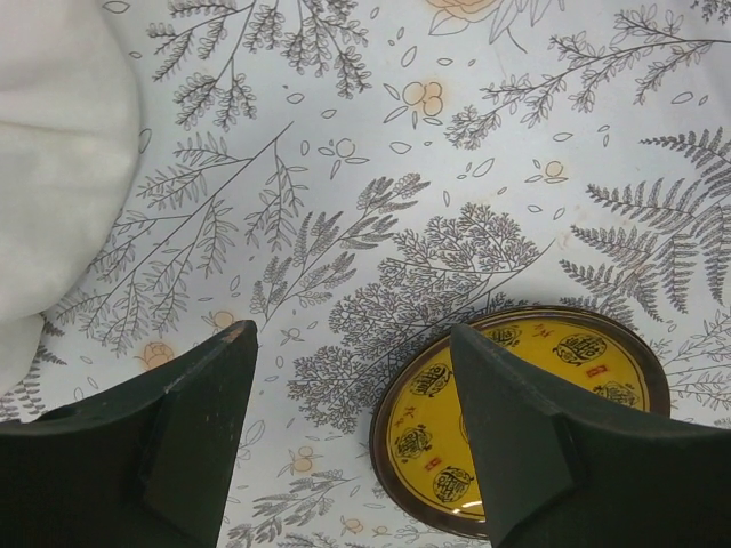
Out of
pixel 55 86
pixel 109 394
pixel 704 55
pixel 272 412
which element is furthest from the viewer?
pixel 272 412

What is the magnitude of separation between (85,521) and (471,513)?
251 millimetres

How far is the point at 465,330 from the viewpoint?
0.137 meters

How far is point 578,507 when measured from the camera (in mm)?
65

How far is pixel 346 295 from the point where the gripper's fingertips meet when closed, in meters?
0.077

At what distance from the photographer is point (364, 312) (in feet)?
0.754

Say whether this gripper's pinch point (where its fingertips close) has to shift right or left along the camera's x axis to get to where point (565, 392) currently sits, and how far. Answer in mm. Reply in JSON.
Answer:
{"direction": "right", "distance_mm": 43}

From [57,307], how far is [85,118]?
10.8 cm

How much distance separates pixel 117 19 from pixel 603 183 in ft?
0.719

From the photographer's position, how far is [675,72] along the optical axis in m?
0.186

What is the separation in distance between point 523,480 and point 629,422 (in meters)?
0.026

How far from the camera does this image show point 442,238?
21.4 centimetres

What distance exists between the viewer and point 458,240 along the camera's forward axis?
21.5 cm

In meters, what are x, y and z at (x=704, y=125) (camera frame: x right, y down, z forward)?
(0.153, -0.067, 0.194)

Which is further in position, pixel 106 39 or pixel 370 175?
pixel 370 175

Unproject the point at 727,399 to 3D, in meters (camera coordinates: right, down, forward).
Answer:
(0.213, 0.069, 0.254)

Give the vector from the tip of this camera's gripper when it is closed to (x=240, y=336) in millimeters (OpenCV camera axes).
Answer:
(-33, -1, -18)

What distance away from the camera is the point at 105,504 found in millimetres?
63

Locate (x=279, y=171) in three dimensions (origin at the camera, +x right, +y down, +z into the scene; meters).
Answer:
(-0.035, -0.048, 0.201)

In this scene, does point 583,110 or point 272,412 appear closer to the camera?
point 583,110

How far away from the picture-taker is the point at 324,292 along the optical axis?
22.5 cm

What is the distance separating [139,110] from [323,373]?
15.5 centimetres

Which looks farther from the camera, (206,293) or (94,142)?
(206,293)

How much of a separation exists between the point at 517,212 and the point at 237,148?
132 millimetres

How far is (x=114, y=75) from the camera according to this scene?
0.168 metres

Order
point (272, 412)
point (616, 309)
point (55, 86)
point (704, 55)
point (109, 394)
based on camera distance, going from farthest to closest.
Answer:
point (272, 412), point (616, 309), point (704, 55), point (55, 86), point (109, 394)

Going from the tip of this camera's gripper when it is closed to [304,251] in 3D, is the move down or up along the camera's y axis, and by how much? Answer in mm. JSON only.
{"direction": "up", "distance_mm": 31}
